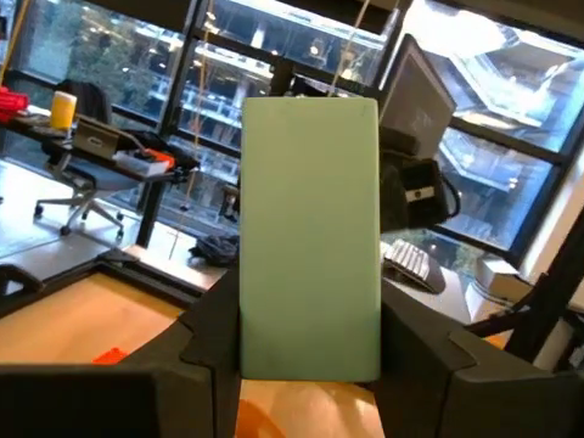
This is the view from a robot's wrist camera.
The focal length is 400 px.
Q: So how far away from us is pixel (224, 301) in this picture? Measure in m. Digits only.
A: 0.084
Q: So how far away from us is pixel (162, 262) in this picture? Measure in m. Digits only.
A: 0.836
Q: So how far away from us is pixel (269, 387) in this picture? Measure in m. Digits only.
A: 0.590
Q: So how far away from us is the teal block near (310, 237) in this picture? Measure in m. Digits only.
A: 0.087
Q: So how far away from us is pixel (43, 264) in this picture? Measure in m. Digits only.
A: 2.329
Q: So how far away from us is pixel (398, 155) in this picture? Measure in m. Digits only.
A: 0.386
